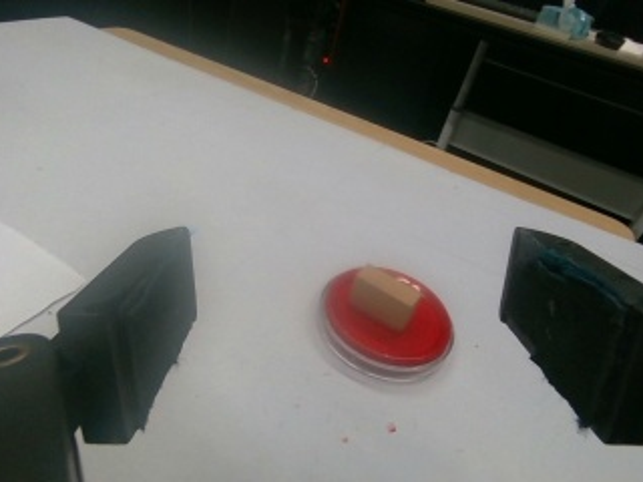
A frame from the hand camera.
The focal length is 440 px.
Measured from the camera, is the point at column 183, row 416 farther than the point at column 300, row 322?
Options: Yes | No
No
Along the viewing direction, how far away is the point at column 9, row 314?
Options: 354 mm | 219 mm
219 mm
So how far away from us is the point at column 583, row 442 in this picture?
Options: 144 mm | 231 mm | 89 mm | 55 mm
231 mm
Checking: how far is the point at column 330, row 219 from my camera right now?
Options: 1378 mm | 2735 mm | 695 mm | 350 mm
350 mm
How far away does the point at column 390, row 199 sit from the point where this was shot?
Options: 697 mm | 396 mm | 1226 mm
396 mm
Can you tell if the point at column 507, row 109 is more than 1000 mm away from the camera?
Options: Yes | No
Yes
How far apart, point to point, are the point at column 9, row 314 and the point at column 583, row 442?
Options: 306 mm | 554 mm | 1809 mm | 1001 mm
306 mm
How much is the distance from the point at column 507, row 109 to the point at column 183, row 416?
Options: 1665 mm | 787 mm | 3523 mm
1665 mm
